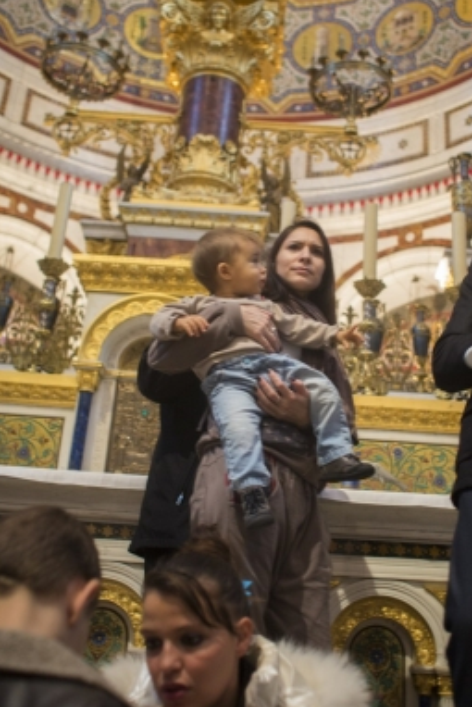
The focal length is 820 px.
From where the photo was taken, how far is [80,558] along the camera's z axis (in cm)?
100

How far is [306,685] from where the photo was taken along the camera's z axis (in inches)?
49.7

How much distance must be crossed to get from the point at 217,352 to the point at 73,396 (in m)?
1.93

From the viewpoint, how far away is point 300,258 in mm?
2129

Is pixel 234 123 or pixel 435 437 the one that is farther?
pixel 234 123

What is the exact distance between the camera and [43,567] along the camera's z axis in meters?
0.97

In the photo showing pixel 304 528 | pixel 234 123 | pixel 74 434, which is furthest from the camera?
pixel 234 123

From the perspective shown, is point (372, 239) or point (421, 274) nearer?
point (372, 239)

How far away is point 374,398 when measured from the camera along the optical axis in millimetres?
3683

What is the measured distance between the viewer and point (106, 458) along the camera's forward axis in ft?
11.5

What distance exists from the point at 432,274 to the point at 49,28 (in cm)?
600

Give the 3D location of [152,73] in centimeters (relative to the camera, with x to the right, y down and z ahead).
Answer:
(-115, -387, 1123)

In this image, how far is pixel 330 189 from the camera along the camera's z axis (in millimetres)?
10495

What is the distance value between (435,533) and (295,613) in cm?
77

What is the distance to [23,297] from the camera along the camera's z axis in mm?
9764

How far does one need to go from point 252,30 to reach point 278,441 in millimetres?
4284

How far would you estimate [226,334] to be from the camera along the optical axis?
188 cm

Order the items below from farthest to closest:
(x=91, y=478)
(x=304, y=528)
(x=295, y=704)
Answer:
(x=91, y=478) > (x=304, y=528) > (x=295, y=704)

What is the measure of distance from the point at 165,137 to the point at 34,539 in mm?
4660

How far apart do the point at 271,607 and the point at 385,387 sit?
2258mm

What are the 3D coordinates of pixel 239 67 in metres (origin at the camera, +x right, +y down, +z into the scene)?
(0.02, -1.92, 5.43)

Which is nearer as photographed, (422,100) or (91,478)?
(91,478)

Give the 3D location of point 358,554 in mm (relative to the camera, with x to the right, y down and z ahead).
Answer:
(351, 574, 2355)
